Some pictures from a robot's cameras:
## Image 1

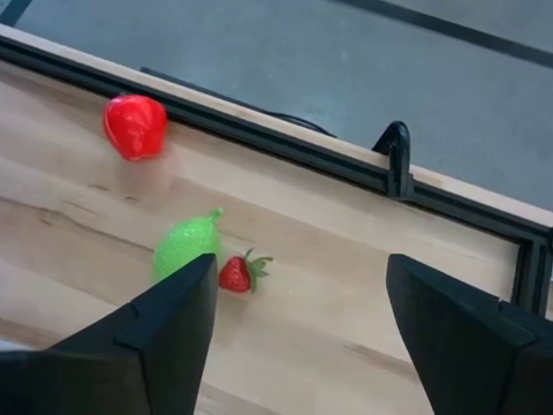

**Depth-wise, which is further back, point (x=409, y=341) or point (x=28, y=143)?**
point (x=28, y=143)

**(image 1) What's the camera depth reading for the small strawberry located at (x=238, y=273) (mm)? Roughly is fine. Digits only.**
318

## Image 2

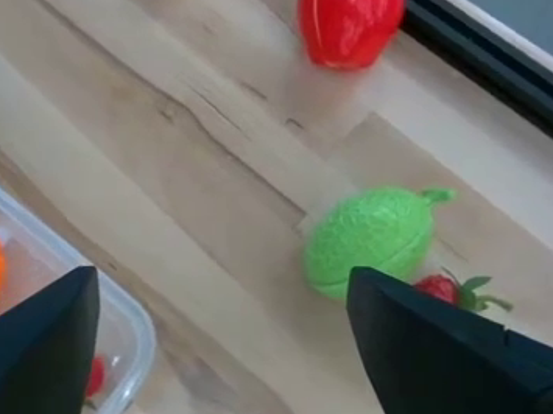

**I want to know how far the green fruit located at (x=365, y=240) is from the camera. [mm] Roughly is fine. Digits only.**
261

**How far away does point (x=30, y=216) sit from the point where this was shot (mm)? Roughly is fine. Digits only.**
230

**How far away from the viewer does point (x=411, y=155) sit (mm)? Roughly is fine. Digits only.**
316

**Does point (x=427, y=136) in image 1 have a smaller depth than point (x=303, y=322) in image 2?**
no

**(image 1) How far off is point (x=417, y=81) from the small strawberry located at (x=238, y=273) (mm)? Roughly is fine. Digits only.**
1326

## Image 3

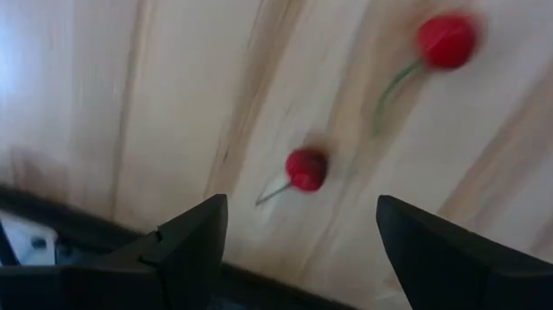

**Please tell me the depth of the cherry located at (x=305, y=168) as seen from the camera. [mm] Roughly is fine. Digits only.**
147

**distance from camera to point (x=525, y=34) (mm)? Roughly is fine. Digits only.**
126

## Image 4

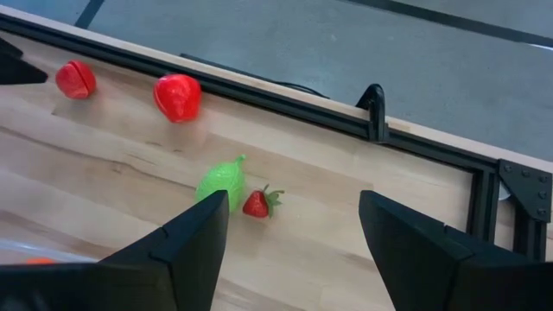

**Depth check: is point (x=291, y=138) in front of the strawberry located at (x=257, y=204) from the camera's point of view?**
no

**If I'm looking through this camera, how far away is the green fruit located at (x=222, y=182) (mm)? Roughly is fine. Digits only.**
313

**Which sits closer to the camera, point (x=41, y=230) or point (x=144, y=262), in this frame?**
point (x=144, y=262)

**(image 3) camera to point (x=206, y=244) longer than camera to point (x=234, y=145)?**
no

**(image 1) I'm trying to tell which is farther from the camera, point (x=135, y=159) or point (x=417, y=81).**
point (x=417, y=81)

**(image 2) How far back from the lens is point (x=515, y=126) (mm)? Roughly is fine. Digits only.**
322

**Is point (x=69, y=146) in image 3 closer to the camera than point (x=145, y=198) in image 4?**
yes

